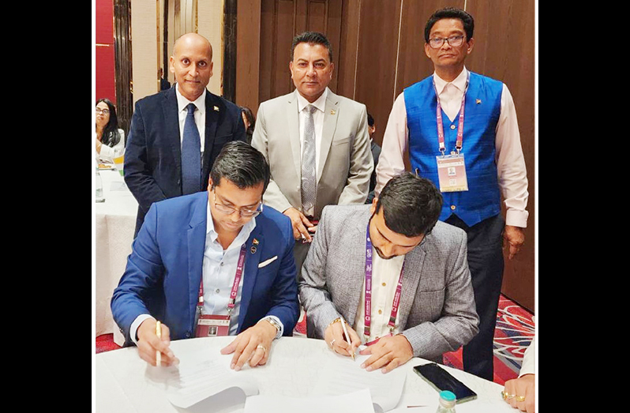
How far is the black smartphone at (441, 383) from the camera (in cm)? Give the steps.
Edges: (420, 364), (468, 401)
Real size across the view: about 15.0 cm
Size in pixels = sqrt((468 - 420)^2 + (401 - 364)^2) = 61 px
Focal length: about 530 px
Depth = focal length * real size / size in pixels = 530 * 15.0 / 61 = 130.3 cm
